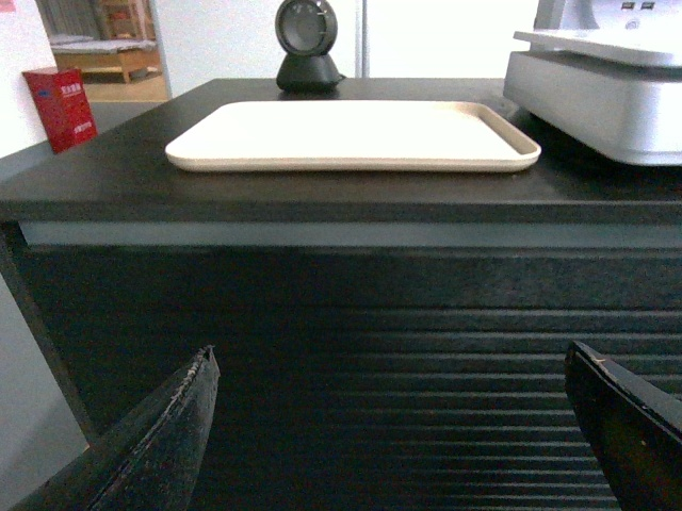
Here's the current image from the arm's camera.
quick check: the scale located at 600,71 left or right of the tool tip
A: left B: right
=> B
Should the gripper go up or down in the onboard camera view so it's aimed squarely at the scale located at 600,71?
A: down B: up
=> B
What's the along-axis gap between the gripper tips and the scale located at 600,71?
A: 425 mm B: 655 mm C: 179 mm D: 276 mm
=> D
